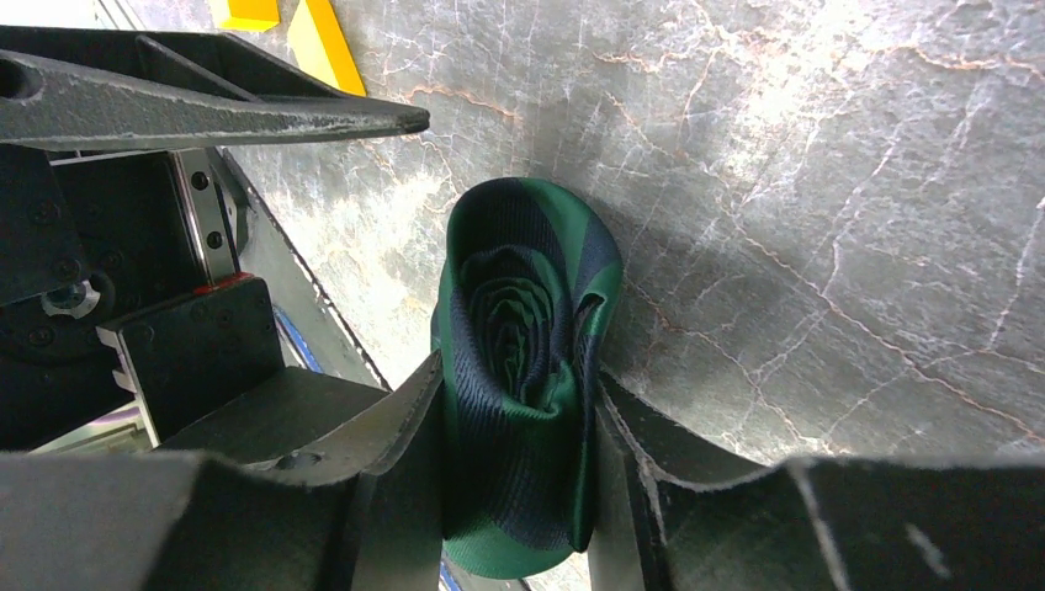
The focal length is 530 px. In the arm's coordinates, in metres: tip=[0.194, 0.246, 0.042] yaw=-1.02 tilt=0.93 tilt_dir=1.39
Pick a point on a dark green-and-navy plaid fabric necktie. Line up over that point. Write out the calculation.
Dark green-and-navy plaid fabric necktie: pixel (531, 271)
Spot straight below the gripper: (595, 322)
Error right in the picture ≈ 0.000 m
Error up in the picture ≈ 0.023 m
Picture right, in the arm's axes = (cos(yaw), sin(yaw)) = (cos(-1.02), sin(-1.02)) = (0.523, -0.852)
Picture up, in the arm's axes = (-sin(yaw), cos(yaw)) = (0.852, 0.523)
Move = error right × picture right + error up × picture up = 0.000 × (0.523, -0.852) + 0.023 × (0.852, 0.523) = (0.020, 0.012) m
Target = tip + move = (0.194, 0.246) + (0.020, 0.012) = (0.214, 0.258) m
Distance to move = √(0.020² + 0.012²) = 0.023 m
Lined up already (within 0.02 m)? 0.023 ≥ 0.02, so no
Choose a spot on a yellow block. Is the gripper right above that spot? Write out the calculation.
Yellow block: pixel (324, 60)
Spot straight below the gripper: (595, 322)
Error right in the picture ≈ -0.142 m
Error up in the picture ≈ 0.088 m
Picture right, in the arm's axes = (cos(yaw), sin(yaw)) = (cos(-1.02), sin(-1.02)) = (0.523, -0.852)
Picture up, in the arm's axes = (-sin(yaw), cos(yaw)) = (0.852, 0.523)
Move = error right × picture right + error up × picture up = -0.142 × (0.523, -0.852) + 0.088 × (0.852, 0.523) = (0.001, 0.167) m
Target = tip + move = (0.194, 0.246) + (0.001, 0.167) = (0.195, 0.413) m
Distance to move = √(0.001² + 0.167²) = 0.167 m
Lined up (within 0.02 m)? 0.167 ≥ 0.02, so no
